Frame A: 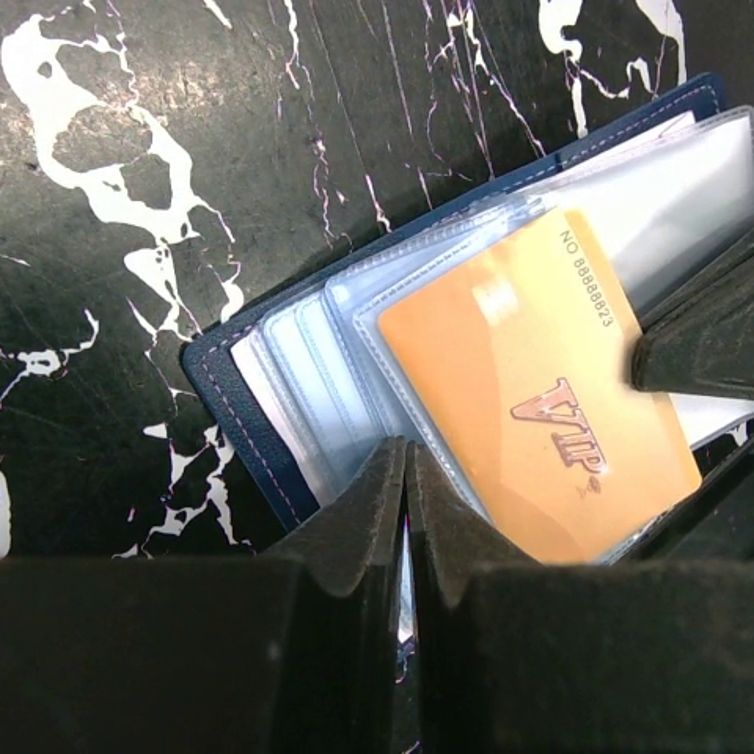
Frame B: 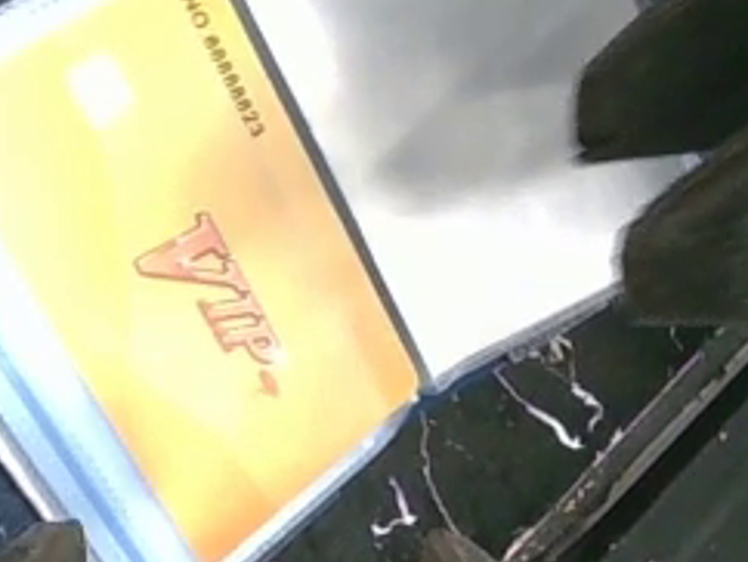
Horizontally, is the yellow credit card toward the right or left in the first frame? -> Right.
